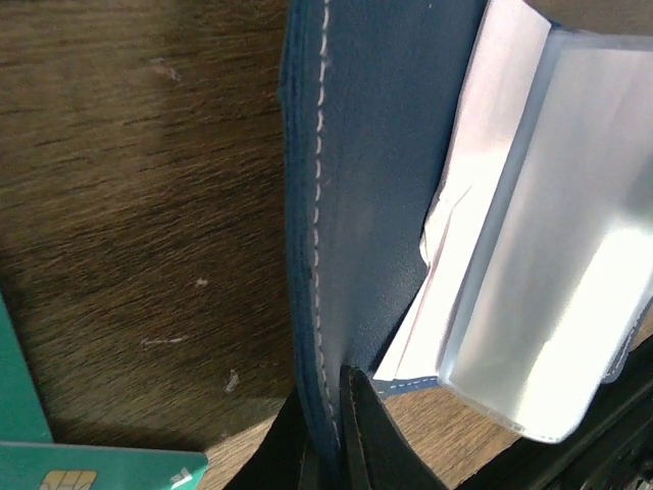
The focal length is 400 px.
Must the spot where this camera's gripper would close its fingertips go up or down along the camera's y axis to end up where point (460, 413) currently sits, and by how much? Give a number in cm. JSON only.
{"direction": "down", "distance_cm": 2.5}

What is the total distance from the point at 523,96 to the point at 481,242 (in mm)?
38

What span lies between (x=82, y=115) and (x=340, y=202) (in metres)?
0.046

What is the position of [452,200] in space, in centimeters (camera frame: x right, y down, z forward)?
(3.0, -1.2, 9.8)

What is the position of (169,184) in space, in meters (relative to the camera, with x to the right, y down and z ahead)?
(-0.027, -0.011, 0.067)

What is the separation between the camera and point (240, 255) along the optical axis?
7.8 cm

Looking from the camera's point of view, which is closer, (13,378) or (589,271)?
(13,378)

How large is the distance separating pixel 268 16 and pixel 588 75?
0.245 ft

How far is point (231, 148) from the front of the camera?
0.229 ft

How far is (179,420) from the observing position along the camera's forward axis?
0.083 meters

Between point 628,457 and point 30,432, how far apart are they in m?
0.300

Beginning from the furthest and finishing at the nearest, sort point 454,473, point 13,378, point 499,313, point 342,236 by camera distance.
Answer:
point 454,473 → point 499,313 → point 342,236 → point 13,378

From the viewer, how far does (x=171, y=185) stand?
2.63 inches

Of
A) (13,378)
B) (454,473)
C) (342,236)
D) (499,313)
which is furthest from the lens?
(454,473)

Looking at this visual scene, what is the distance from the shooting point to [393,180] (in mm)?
87

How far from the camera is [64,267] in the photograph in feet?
0.207

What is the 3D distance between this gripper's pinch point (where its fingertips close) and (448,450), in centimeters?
7.9

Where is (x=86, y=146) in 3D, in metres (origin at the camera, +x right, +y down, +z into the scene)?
(-0.036, -0.015, 0.059)

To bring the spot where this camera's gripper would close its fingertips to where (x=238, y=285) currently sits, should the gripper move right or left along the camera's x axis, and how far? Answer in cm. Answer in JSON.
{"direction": "left", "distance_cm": 1.9}

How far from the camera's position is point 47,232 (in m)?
0.060

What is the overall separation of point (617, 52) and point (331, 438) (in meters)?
0.102

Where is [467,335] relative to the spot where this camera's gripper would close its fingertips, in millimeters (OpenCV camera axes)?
(39, -10, 20)

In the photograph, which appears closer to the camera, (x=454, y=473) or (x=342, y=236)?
(x=342, y=236)

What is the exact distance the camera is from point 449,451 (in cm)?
14.9

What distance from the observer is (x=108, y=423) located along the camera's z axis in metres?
0.076

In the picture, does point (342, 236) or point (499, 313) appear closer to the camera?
point (342, 236)
